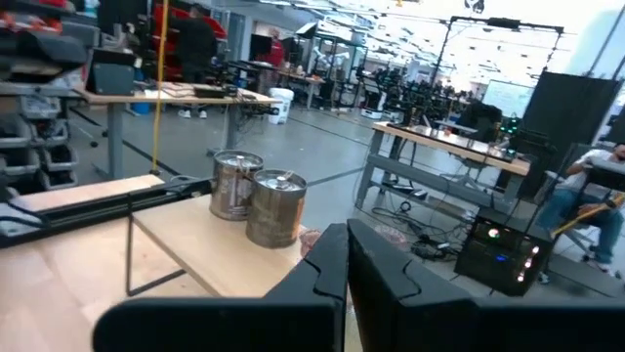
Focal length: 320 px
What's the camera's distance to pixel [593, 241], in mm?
approx. 2822mm
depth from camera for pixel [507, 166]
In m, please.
approx. 2.220m
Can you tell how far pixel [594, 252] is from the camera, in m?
approx. 2.727m
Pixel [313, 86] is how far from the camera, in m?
approx. 5.717m
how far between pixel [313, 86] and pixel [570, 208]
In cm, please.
approx. 424.7cm
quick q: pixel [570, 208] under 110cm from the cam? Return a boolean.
false
